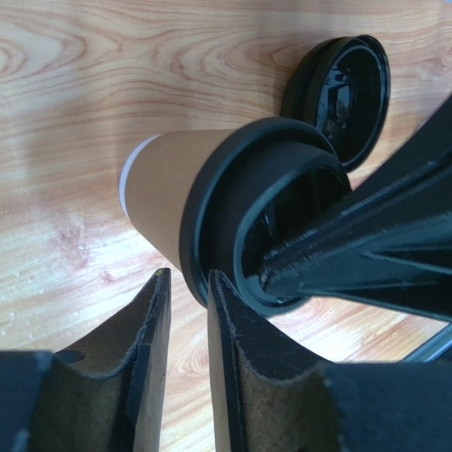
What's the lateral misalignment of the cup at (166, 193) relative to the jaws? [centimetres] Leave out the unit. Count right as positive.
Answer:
-1.1
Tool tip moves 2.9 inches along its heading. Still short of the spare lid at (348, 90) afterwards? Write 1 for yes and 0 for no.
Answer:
1
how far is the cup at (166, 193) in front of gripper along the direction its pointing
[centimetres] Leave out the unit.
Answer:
4.6
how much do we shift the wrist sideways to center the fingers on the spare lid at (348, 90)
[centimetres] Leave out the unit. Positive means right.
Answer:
11.1
